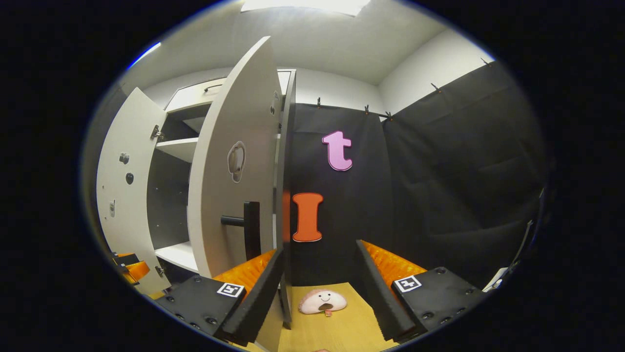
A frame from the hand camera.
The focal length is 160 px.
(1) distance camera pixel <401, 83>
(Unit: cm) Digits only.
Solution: 113.8
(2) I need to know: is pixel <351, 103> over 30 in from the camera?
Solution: yes
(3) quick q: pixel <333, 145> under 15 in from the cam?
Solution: no
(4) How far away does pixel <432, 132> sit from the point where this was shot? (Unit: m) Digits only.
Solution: 0.597
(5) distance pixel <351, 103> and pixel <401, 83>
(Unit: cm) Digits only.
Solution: 65.4
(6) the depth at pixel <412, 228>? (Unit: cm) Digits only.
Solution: 66.1
